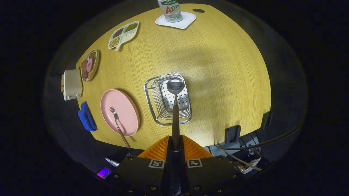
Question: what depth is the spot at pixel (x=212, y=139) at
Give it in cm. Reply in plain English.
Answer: The spot at pixel (x=212, y=139) appears at a camera distance of 25 cm.

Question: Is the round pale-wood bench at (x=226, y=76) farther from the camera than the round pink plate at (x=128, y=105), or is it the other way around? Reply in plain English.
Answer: Between the round pale-wood bench at (x=226, y=76) and the round pink plate at (x=128, y=105), the object deeper in the scene is the round pink plate.

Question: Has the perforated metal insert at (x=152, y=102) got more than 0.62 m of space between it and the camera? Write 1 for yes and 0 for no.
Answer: 0

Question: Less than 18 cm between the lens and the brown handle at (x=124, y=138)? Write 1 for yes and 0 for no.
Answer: 0

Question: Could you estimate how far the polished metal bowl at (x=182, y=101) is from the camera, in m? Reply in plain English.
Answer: The depth of the polished metal bowl at (x=182, y=101) is 0.24 m.

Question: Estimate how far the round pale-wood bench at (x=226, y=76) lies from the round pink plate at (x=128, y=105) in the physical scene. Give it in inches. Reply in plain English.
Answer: The real-world distance between the round pink plate at (x=128, y=105) and the round pale-wood bench at (x=226, y=76) is approximately 13 in.

